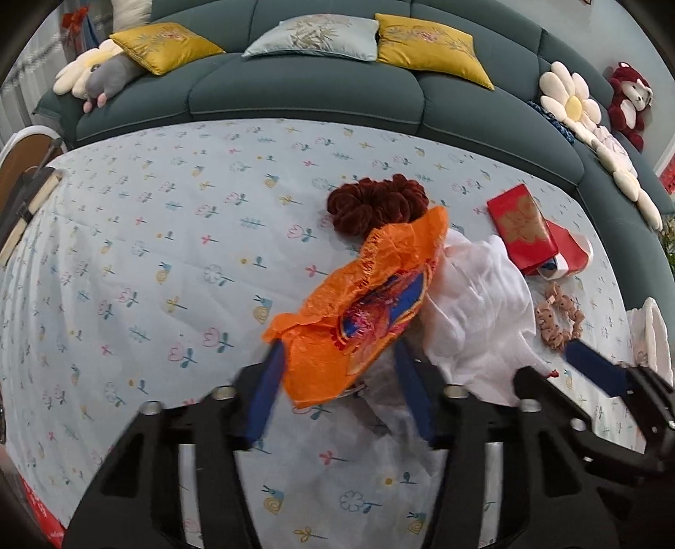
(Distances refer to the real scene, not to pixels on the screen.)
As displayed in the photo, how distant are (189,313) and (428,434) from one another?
0.176 m

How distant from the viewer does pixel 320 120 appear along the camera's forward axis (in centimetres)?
62.3

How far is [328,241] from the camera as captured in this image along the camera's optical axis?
8.44 inches

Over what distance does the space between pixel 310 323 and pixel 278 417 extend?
0.066 m

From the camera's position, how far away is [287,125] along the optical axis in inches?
11.97

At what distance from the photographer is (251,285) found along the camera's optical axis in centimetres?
18.8

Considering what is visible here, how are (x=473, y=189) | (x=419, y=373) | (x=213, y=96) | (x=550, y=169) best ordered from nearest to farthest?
(x=419, y=373)
(x=473, y=189)
(x=213, y=96)
(x=550, y=169)

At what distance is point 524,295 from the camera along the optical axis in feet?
0.455

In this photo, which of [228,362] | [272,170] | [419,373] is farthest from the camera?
[272,170]

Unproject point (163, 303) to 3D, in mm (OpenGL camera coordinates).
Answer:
(-138, -23, -171)

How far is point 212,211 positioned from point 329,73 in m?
0.605

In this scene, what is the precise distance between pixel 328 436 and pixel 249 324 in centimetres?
9.3

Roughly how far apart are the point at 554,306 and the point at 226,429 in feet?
0.967

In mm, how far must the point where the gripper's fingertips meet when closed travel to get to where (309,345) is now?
16

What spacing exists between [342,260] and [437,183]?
6.22 inches

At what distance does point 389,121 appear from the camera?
0.615m

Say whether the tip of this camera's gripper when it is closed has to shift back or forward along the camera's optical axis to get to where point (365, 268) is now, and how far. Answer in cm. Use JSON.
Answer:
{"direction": "forward", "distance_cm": 3.5}

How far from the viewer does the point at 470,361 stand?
141 millimetres

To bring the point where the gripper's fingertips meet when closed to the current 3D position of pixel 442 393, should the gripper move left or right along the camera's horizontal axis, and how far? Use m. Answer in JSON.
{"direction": "right", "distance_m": 0.034}

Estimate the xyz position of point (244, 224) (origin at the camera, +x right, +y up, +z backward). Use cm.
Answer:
(-8.3, 4.4, -21.5)

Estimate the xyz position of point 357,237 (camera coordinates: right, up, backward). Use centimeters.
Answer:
(1.6, 3.2, -21.9)

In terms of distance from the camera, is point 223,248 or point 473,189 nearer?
point 223,248

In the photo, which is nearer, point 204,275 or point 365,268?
point 365,268

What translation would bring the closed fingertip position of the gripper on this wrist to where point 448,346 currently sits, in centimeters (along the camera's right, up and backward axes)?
(6.5, -0.7, -1.0)

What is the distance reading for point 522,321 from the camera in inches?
5.48

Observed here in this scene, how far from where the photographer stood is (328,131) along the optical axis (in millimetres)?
304
